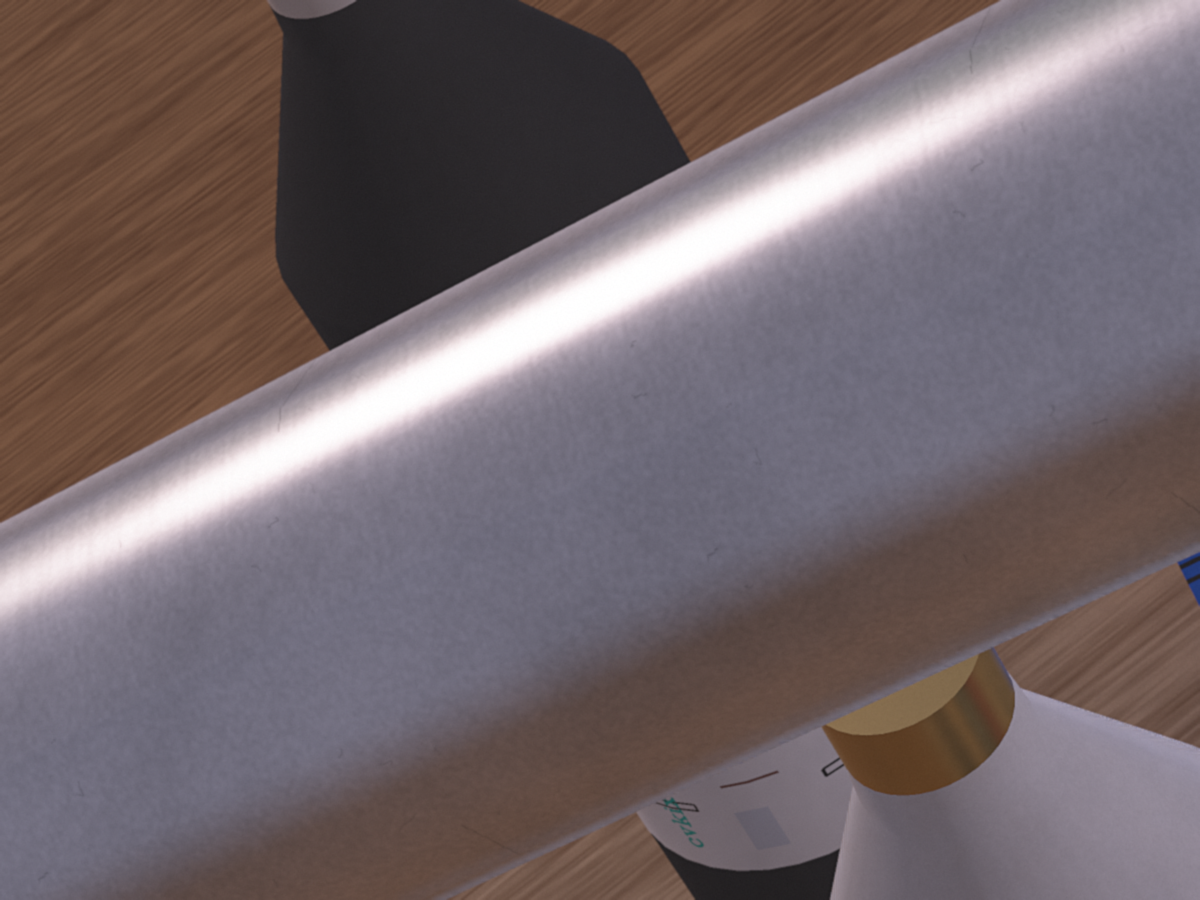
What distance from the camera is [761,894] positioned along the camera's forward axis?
1.082 m

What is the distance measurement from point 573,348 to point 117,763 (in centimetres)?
7.4

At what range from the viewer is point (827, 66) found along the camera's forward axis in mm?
2383

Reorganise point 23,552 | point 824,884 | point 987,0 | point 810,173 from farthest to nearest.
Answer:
point 987,0 > point 824,884 > point 23,552 > point 810,173

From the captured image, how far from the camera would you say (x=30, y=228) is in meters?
2.575

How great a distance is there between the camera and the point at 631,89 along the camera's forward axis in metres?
0.963

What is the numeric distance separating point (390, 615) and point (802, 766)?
545mm

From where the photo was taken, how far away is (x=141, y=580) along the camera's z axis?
0.526m

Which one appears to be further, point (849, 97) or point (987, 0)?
point (987, 0)

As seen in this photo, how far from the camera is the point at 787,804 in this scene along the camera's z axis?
105.5 centimetres

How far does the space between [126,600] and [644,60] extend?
1937mm

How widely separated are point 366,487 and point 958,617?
0.068 metres

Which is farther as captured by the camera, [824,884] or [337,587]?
[824,884]

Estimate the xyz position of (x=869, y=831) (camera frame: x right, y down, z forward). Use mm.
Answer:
(43, 61, 737)

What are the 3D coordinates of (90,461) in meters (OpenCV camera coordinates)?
(-0.269, 0.006, 2.417)

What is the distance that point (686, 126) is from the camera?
94.40 inches

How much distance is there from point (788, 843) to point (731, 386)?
58.1cm

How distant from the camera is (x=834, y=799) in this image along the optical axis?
1057 mm

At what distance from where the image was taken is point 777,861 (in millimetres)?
1070

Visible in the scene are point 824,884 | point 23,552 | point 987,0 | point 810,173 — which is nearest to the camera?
point 810,173

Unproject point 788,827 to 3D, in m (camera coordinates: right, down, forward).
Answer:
(0.044, 0.087, 1.061)

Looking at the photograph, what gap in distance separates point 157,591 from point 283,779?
2.6 cm
